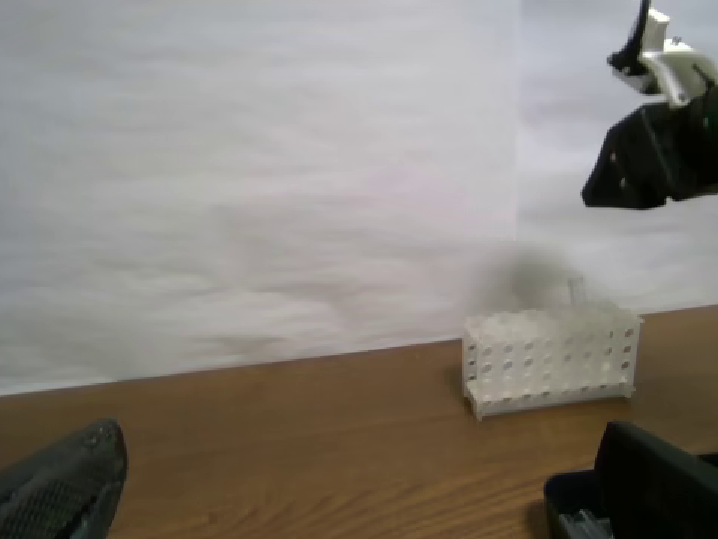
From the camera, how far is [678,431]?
1.552 ft

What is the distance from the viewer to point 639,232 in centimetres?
67.9

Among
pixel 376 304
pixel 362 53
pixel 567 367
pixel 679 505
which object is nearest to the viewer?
pixel 679 505

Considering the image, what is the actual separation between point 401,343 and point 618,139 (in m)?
0.40

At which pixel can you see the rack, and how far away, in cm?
(549, 360), 50.9 cm

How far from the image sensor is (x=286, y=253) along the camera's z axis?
2.025 ft

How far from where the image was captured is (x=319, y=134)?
576 millimetres

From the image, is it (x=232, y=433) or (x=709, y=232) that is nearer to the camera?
(x=232, y=433)

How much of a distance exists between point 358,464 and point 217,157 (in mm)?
374

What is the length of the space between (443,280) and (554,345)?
189mm

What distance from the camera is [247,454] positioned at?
492 millimetres

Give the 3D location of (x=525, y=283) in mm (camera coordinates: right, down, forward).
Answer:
(233, 20, 677)

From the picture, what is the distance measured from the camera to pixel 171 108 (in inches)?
21.55

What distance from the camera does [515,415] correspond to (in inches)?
20.44

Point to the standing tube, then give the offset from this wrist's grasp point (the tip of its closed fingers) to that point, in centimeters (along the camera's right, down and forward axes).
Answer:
(579,291), offset (31.3, -0.5, 59.2)

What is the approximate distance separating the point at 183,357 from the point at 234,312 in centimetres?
9.5

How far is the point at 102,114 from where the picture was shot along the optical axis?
1.773 ft

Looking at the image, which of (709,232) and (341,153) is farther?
(709,232)

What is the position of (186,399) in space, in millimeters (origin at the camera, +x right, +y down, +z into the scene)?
(-214, 160, 597)
